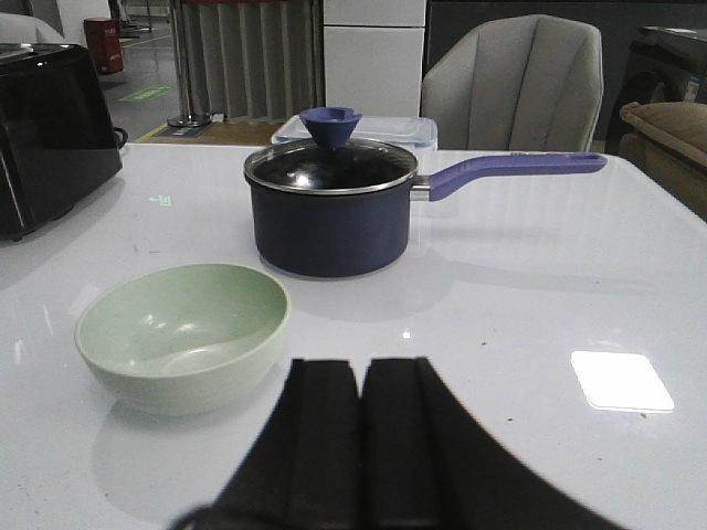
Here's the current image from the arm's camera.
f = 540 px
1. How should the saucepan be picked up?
Grip it firmly by its long handle and keep it level so the lid doesn't slide off.
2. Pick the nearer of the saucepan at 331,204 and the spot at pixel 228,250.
the saucepan at 331,204
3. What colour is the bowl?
Pale green
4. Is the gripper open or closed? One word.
Closed
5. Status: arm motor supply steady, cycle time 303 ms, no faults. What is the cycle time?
303 ms
